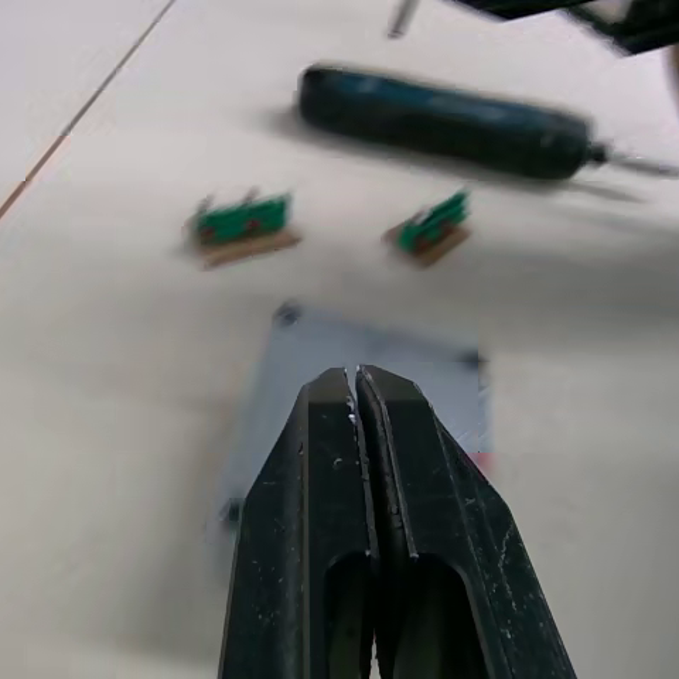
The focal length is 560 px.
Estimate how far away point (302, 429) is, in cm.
7.2
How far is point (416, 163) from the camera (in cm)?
32.6
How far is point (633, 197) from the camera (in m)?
0.337
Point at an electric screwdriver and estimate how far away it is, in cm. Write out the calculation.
Location: (447, 123)
Edges: (482, 165), (496, 96)
Span in the image = sqrt((496 - 482)**2 + (165 - 96)**2) = 70 px
Actual span ~ 3.9 cm
Distance from the camera = focal length * actual span / span in the image = 560 * 3.9 / 70 = 31.2 cm
